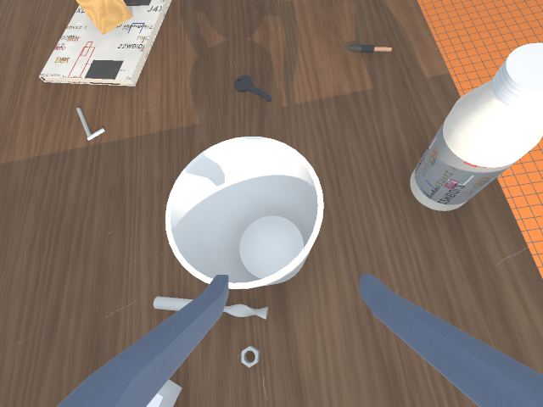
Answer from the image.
Operator: To have my jaws aim straight at the key located at (249, 86), which way in my camera view: up or down?
Robot: up
Operator: Please give the horizontal and the vertical move that line up the jaws with the book.
Robot: left by 0.220 meters, up by 0.198 meters
Operator: What's the depth to the cup?
Robot: approximately 0.252 meters
Operator: By how much, and which way, is the cup off to the side of the gripper?
Robot: left by 0.033 meters
Operator: If I wanted my jaws lined up with the bottle, how far would I slide sideways?
Robot: right by 0.106 meters
Operator: To point the jaws dead-on at the drill bit, how much should they move horizontally and vertically in the gripper's frame?
Robot: left by 0.045 meters, down by 0.062 meters
Operator: Robot self-check: advance 0.044 meters in gripper direction; still short of the drill bit?
Robot: yes
